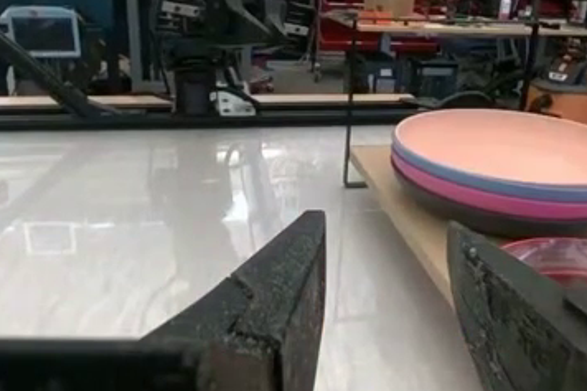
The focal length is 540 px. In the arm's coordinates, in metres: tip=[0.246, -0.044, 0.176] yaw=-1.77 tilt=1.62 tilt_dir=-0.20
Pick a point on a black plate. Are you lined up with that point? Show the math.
Black plate: pixel (531, 228)
Where the gripper would land if lowered straight down: below the image
Gap right in the image ≈ 0.135 m
Gap up in the image ≈ 0.233 m
Image right, in the arm's axes = (cos(yaw), sin(yaw)) = (cos(-1.77), sin(-1.77)) = (-0.198, -0.980)
Image up, in the arm's axes = (-sin(yaw), cos(yaw)) = (0.980, -0.198)
Move = gap right × image right + gap up × image up = 0.135 × (-0.198, -0.980) + 0.233 × (0.980, -0.198) = (0.202, -0.178) m
New position = tip + move = (0.246, -0.044) + (0.202, -0.178) = (0.448, -0.222) m
Distance to move = √(0.202² + (-0.178)²) = 0.269 m
Lined up (within 0.02 m)? 0.269 ≥ 0.02, so no
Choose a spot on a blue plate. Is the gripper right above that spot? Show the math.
Blue plate: pixel (518, 187)
Where the gripper would land if lowered straight down: below the image
Gap right in the image ≈ 0.121 m
Gap up in the image ≈ 0.230 m
Image right, in the arm's axes = (cos(yaw), sin(yaw)) = (cos(-1.77), sin(-1.77)) = (-0.198, -0.980)
Image up, in the arm's axes = (-sin(yaw), cos(yaw)) = (0.980, -0.198)
Move = gap right × image right + gap up × image up = 0.121 × (-0.198, -0.980) + 0.230 × (0.980, -0.198) = (0.201, -0.164) m
New position = tip + move = (0.246, -0.044) + (0.201, -0.164) = (0.447, -0.208) m
Distance to move = √(0.201² + (-0.164)²) = 0.259 m
Lined up (within 0.02 m)? 0.259 ≥ 0.02, so no
